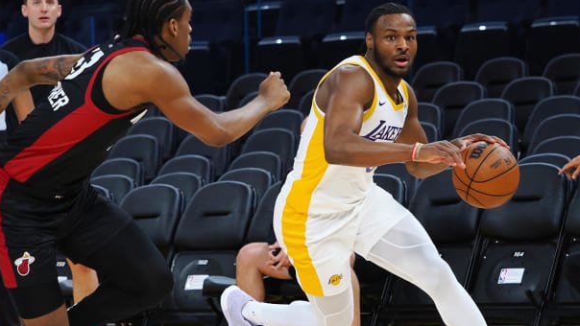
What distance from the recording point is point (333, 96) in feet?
29.7

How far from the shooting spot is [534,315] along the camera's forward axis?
12.2 m

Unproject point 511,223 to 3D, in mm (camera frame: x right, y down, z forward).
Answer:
(1418, 391, 12878)

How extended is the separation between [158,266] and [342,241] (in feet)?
3.77

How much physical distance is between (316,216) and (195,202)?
199 inches

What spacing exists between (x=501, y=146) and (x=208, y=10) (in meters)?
15.8

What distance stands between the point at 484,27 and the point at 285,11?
12.3ft

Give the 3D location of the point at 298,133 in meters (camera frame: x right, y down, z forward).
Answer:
(0.07, -0.26, 17.75)

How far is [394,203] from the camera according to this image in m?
9.87

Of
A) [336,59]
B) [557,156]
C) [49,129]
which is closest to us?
[49,129]

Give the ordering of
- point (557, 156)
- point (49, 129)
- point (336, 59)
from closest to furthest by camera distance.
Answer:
point (49, 129) → point (557, 156) → point (336, 59)

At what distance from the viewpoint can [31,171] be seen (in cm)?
836

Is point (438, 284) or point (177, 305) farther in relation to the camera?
point (177, 305)

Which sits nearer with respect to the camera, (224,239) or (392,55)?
(392,55)

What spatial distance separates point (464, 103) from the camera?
61.2 feet

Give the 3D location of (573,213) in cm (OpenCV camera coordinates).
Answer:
(176, 31, 1245)

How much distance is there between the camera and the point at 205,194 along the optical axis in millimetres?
14508

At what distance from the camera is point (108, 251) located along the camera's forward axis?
8.63m

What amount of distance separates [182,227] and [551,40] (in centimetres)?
773

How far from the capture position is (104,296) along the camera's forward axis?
350 inches

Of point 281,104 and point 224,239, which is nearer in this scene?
point 281,104

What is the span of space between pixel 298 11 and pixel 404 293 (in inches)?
463

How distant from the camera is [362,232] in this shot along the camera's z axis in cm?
961
